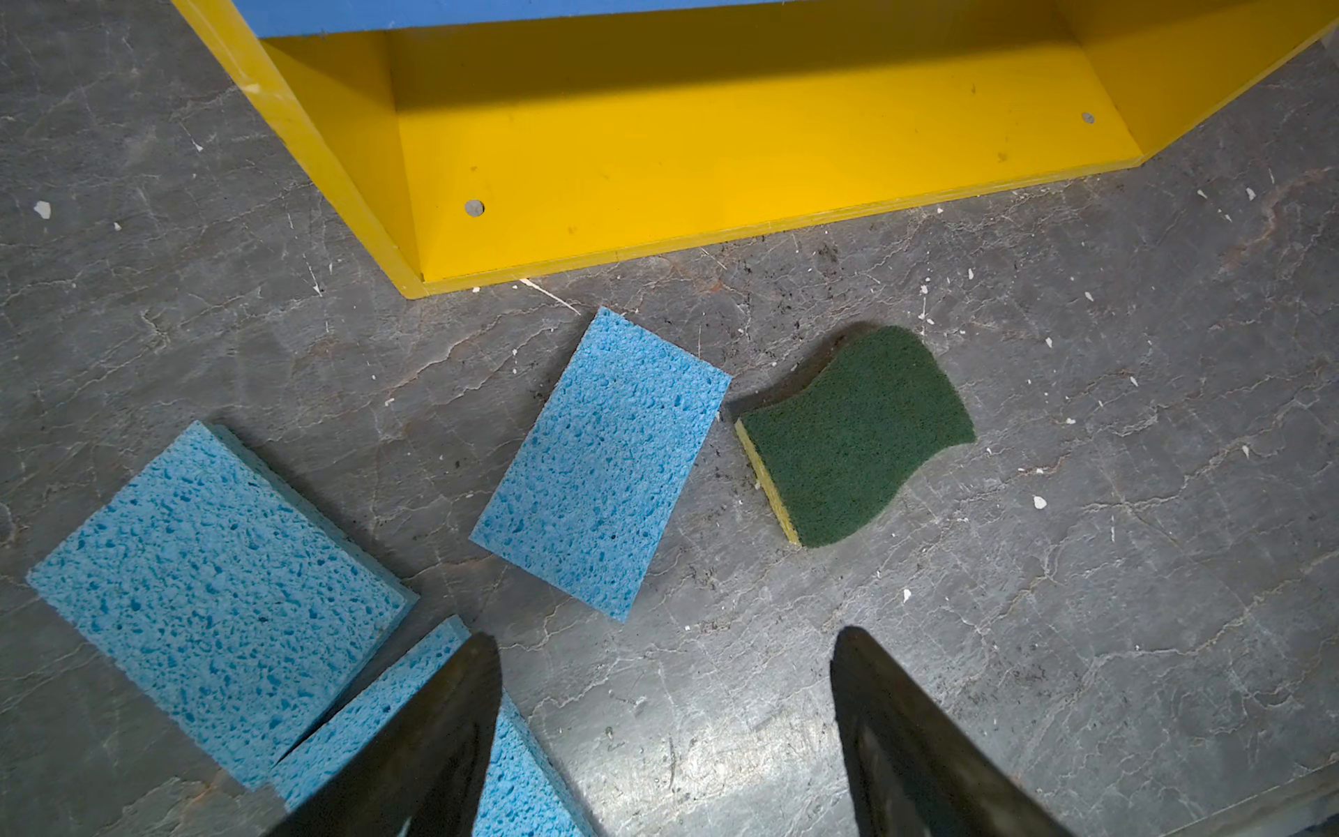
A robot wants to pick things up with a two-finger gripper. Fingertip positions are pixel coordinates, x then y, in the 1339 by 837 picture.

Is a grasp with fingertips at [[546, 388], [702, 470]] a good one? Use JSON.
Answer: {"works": true}

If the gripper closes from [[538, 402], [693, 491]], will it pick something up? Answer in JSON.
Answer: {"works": true}

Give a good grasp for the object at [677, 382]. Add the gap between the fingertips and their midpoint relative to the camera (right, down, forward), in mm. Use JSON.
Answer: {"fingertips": [[529, 412], [691, 501]], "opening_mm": 90, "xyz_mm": [-29, 26, 232]}

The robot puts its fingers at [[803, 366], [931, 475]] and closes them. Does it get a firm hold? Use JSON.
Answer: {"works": true}

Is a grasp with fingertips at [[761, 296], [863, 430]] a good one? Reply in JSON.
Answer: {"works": false, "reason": "finger_hits_object"}

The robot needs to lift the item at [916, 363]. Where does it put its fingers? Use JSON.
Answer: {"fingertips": [[799, 360], [898, 512]]}

